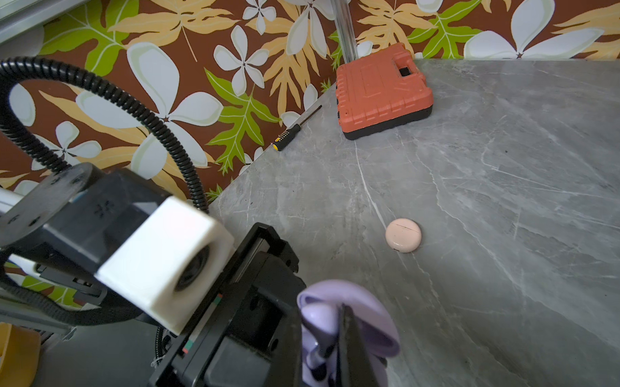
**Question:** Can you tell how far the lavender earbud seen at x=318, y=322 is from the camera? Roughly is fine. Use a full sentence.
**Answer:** Measured from the camera, the lavender earbud seen at x=318, y=322 is 86 millimetres away.

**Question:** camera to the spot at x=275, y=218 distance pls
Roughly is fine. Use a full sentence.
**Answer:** From the viewpoint of this photo, the spot at x=275, y=218 is 476 millimetres away.

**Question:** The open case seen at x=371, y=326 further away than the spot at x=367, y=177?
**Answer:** No

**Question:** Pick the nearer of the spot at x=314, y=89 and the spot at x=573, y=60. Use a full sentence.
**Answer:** In the depth comparison of the spot at x=314, y=89 and the spot at x=573, y=60, the closer one is the spot at x=573, y=60.

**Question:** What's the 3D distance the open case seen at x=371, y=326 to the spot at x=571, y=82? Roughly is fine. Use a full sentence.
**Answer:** The actual distance between the open case seen at x=371, y=326 and the spot at x=571, y=82 is close to 583 millimetres.

